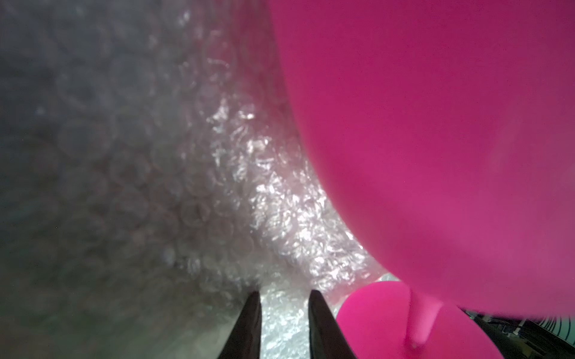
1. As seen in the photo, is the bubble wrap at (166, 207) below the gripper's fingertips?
no
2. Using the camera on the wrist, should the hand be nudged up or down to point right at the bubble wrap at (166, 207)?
up
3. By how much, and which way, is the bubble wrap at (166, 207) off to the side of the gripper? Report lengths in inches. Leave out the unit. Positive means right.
-1.5
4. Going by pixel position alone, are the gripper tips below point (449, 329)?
no
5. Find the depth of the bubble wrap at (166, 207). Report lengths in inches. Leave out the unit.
2.5
